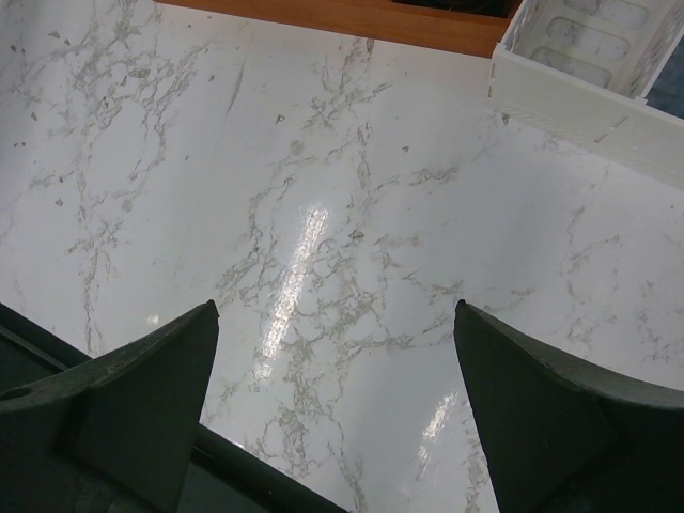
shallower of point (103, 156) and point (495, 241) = Point (495, 241).
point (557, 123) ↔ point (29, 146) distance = 53.4 centimeters.
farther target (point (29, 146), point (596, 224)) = Point (29, 146).
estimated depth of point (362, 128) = 35.6 centimeters.
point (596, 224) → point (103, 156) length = 46.6 centimeters.
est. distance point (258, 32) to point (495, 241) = 28.3 centimeters.
